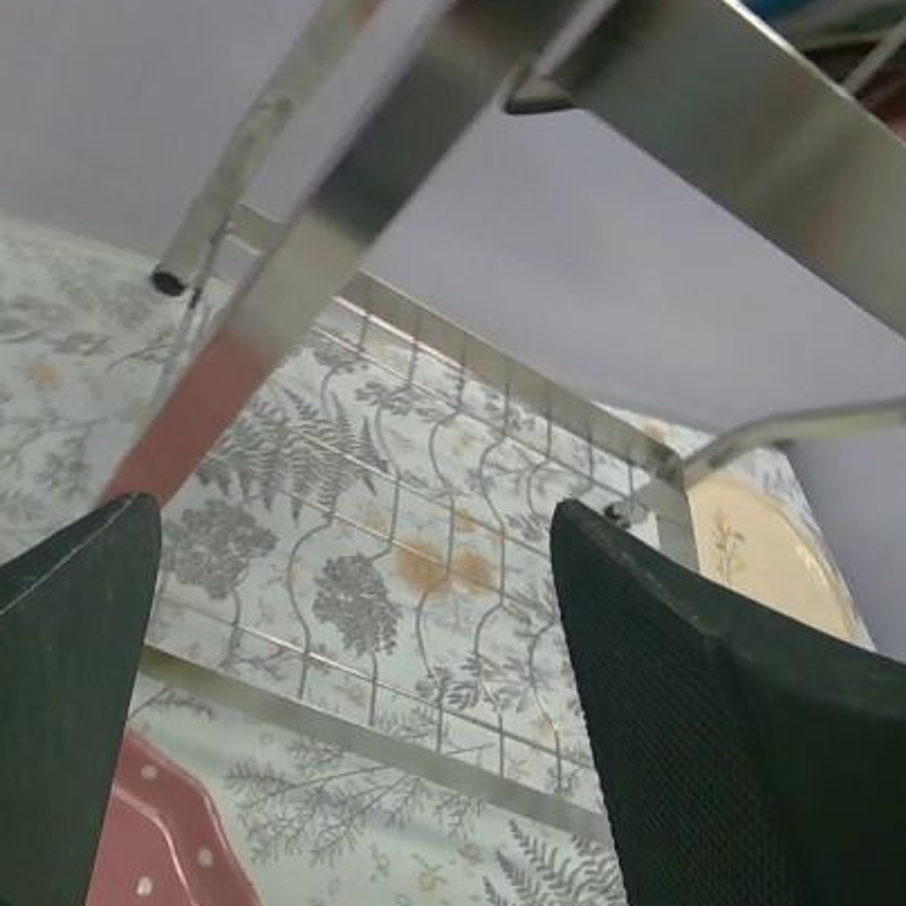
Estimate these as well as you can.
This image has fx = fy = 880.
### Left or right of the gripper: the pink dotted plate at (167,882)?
Left

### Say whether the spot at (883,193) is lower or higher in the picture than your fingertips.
Higher

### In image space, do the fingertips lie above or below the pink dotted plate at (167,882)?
Above

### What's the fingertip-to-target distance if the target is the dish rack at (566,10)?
98 millimetres

